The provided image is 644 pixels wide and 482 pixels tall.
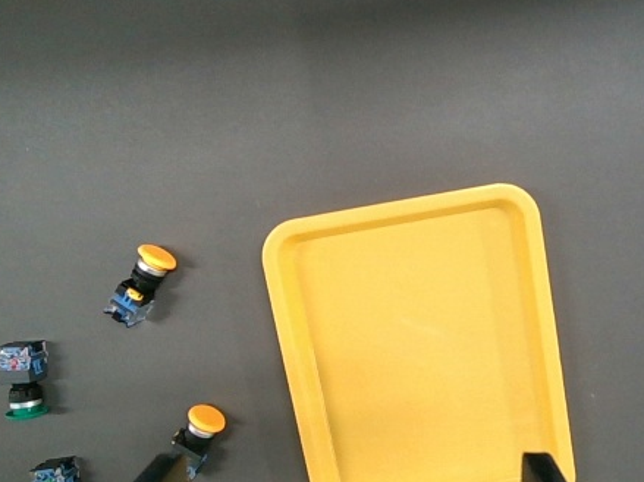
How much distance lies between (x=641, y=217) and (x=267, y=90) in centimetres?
38.3

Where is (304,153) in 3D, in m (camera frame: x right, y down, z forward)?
(-0.016, -0.086, 0.567)

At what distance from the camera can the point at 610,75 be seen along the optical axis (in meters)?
0.515

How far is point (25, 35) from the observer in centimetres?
59.9

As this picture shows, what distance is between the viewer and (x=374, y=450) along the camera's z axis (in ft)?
1.910

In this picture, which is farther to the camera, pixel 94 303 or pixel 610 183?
pixel 94 303

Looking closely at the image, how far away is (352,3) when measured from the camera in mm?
547

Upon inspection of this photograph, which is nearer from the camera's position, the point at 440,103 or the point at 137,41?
the point at 440,103

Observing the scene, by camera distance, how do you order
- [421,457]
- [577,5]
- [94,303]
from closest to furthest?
[577,5], [421,457], [94,303]

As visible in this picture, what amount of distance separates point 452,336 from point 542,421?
5.06 inches

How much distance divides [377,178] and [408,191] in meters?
0.033

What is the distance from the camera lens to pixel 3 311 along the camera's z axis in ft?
2.078

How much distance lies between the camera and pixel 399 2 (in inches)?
21.25

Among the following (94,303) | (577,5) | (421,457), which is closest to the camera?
(577,5)

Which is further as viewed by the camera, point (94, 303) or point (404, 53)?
point (94, 303)

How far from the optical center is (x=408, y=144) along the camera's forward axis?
550 millimetres

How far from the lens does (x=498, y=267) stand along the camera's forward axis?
0.545 m

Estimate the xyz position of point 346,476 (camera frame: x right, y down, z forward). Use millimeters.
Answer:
(26, 251, 589)

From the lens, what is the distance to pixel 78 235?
2.008 feet

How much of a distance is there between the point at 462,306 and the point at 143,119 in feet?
1.208

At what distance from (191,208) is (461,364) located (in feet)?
1.033

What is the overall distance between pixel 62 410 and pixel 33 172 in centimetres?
25.6

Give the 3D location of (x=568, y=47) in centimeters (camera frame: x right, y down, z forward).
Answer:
(23.1, -18.2, 51.9)
